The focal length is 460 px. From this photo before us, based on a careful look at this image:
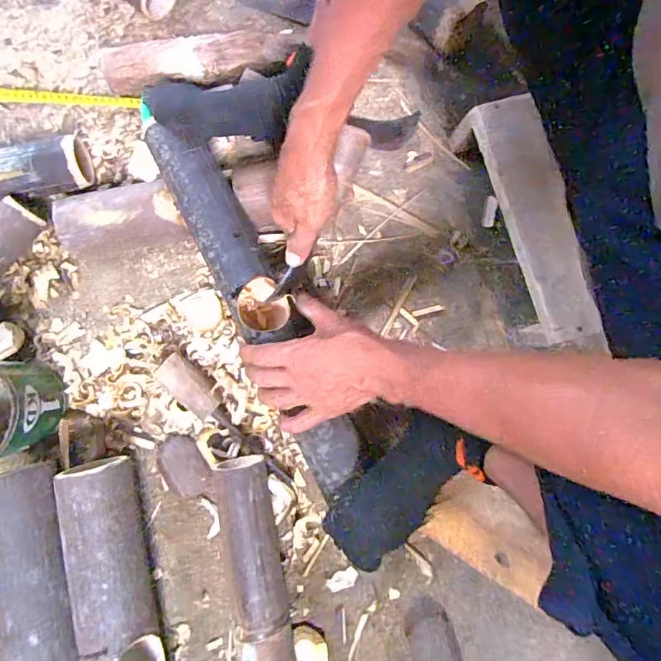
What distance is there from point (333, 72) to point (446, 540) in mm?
483

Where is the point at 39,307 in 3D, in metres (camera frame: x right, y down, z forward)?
(-0.361, -0.029, 0.542)

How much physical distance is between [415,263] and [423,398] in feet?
0.778

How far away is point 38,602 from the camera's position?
454 mm

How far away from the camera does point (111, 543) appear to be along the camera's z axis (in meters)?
0.466

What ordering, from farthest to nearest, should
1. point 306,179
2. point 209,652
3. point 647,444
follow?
point 209,652 > point 306,179 > point 647,444

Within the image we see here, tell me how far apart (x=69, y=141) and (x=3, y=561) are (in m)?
0.457

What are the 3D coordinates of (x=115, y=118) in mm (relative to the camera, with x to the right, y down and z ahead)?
(-289, -285, 576)

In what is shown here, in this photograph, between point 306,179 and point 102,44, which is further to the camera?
point 102,44

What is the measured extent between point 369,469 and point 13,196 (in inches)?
20.64

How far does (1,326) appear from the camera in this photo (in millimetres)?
525

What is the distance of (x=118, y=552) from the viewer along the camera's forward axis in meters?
0.468

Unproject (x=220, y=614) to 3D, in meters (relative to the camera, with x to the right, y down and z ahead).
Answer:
(-0.125, 0.316, 0.538)

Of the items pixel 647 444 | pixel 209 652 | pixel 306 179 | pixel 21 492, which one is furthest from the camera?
pixel 209 652

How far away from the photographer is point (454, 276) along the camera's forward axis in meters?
0.599

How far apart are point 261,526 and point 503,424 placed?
0.289 meters

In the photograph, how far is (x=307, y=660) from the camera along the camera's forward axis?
1.798 feet

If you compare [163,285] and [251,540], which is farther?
[163,285]

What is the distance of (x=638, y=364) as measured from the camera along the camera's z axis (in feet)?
1.044

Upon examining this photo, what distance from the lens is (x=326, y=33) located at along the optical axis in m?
0.334

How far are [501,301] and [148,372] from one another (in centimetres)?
44.1

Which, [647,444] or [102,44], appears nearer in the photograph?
[647,444]

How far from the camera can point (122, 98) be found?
56.9cm
